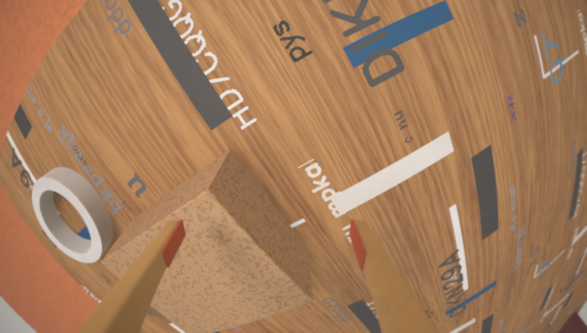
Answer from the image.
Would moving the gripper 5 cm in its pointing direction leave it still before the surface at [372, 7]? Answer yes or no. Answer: Yes.
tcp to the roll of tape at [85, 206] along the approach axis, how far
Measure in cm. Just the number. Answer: 6.2
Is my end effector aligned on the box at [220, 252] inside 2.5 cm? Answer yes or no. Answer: No.
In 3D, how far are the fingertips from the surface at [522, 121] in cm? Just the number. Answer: 25.1
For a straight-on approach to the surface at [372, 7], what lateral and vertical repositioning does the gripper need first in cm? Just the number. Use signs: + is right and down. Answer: 6.6, -10.9
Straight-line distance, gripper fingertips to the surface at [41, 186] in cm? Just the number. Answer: 23.6
